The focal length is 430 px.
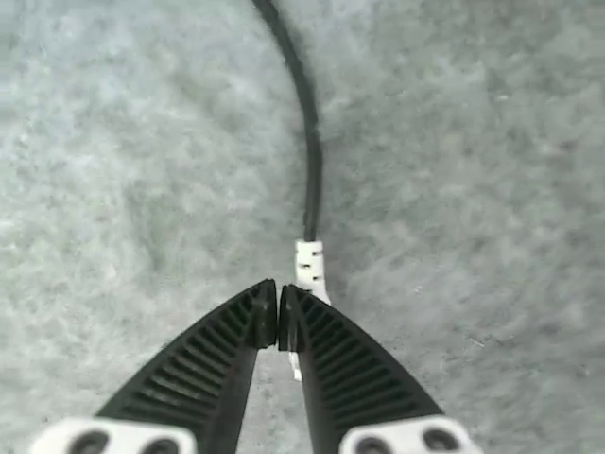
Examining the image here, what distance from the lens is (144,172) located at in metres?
0.127

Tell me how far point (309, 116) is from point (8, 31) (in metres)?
0.086

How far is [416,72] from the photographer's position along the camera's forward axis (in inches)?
4.58

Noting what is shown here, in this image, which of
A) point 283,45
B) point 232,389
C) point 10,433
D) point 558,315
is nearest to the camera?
point 232,389

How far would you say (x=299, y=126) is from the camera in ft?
0.399

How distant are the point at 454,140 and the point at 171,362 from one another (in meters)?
0.094

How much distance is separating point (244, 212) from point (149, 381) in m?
0.058

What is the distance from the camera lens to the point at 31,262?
13.7 centimetres

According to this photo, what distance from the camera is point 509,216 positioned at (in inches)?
5.02

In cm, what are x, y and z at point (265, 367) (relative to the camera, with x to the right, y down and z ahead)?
(-1.6, 4.8, 14.6)

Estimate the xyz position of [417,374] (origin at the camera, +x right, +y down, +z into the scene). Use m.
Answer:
(0.036, 0.050, 0.146)

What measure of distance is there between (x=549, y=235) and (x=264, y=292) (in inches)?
3.42

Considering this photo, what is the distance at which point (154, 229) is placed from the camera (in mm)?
132

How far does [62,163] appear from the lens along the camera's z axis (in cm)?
12.7

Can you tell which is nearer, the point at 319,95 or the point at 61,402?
the point at 319,95

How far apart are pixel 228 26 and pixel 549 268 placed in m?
0.118

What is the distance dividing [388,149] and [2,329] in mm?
141

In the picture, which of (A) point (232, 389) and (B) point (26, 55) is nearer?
(A) point (232, 389)

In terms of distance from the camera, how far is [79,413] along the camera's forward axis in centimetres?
15.4

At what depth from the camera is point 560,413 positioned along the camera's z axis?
148mm

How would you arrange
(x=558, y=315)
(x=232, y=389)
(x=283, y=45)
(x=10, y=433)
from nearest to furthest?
(x=232, y=389) → (x=283, y=45) → (x=558, y=315) → (x=10, y=433)

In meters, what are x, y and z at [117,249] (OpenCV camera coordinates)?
(-0.061, 0.007, 0.134)

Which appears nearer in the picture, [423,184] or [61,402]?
[423,184]
